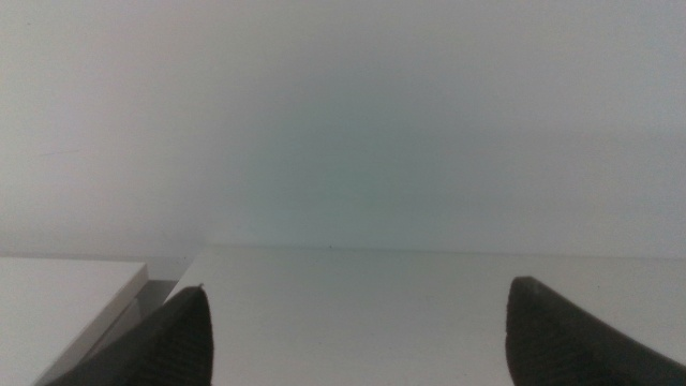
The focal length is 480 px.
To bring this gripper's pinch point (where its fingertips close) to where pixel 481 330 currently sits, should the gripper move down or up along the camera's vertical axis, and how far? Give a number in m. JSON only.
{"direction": "down", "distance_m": 0.110}

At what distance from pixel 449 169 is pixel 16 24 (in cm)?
56.2

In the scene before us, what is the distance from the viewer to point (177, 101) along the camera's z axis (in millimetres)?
613

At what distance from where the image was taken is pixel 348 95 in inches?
23.82

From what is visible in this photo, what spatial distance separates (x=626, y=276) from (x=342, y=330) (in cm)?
38.1

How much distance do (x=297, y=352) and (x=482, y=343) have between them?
7.09 inches

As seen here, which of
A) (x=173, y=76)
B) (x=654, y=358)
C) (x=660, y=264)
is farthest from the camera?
(x=660, y=264)

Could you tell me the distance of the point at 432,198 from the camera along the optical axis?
25.55 inches

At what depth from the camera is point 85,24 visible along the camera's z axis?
582mm

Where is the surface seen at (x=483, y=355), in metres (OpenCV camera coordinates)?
(0.128, 0.151, 0.459)

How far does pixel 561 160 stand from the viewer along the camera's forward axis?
0.63 meters

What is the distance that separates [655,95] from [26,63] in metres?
0.77

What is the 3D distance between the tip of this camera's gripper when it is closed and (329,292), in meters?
0.46

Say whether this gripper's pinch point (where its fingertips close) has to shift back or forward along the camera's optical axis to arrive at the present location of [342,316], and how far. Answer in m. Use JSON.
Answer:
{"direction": "forward", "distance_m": 0.399}

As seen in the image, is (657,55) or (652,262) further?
(652,262)

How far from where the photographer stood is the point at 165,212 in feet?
2.19

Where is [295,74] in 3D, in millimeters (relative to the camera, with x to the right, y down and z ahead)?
(-65, -149, 598)

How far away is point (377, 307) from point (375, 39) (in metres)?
0.31

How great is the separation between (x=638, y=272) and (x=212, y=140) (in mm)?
572

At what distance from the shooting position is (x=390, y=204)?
65.4 cm

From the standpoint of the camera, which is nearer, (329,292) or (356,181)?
(329,292)

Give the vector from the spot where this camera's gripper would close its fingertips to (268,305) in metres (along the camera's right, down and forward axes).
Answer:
(-0.092, 0.093, 0.418)

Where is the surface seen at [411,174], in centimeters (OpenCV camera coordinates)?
(8.3, -2.8, 63.8)

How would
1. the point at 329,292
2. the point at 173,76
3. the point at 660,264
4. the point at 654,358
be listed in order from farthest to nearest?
1. the point at 660,264
2. the point at 173,76
3. the point at 329,292
4. the point at 654,358

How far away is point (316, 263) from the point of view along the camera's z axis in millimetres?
638

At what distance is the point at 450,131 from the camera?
24.29 inches
